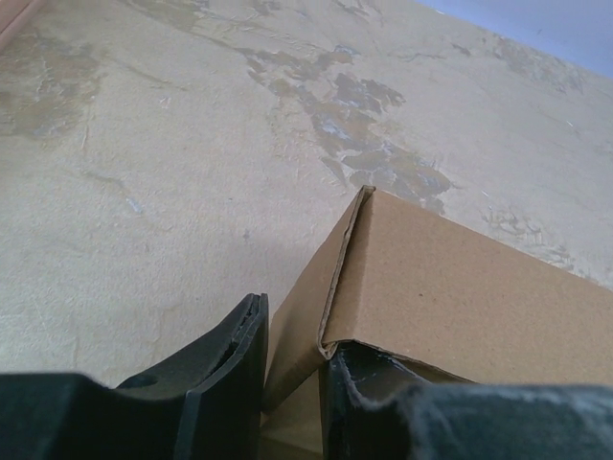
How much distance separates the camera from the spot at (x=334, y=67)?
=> That's 0.313 metres.
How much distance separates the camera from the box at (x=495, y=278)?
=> That's 0.116 metres.
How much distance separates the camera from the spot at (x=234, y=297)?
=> That's 0.181 metres.
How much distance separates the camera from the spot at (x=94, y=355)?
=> That's 0.149 metres.
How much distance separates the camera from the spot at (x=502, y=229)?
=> That's 0.277 metres.
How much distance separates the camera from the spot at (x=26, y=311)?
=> That's 0.149 metres.
